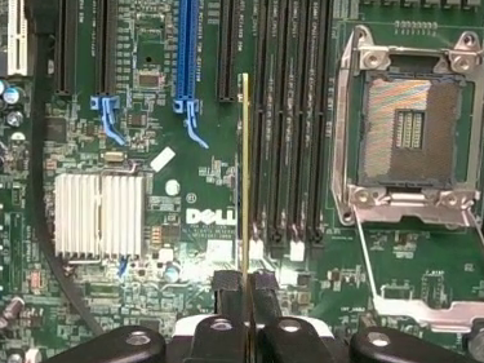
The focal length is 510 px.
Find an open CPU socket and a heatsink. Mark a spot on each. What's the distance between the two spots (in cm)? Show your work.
Open CPU socket: pixel (408, 128), depth ≈ 26.2 cm
Heatsink: pixel (98, 209), depth ≈ 25.9 cm
Difference in the image plane ≈ 16.4 cm
Depth difference = 26.2 − 25.9 = 0.3 cm
Distance = √(difference in the image plane² + depth difference²) = √(16.4² + 0.3²) = 16.4 cm
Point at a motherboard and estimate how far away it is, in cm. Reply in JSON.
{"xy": [149, 35], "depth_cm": 25.8}
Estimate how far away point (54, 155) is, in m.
0.263
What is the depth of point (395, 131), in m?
0.261
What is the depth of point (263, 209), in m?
0.263
